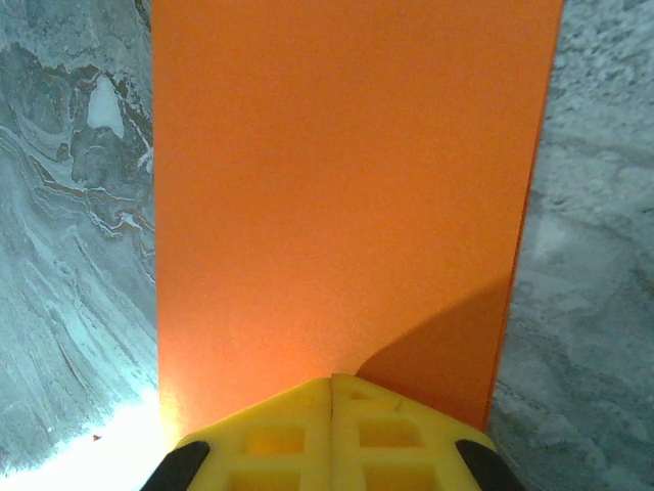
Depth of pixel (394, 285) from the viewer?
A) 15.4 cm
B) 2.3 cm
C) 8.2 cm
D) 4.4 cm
C
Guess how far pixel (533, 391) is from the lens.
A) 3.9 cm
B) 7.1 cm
B
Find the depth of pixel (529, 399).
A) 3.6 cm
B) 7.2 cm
B
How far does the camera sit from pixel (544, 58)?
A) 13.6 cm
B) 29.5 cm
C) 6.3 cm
C
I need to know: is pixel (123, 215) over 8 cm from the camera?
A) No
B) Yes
B
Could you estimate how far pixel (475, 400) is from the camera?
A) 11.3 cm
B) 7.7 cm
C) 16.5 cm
B
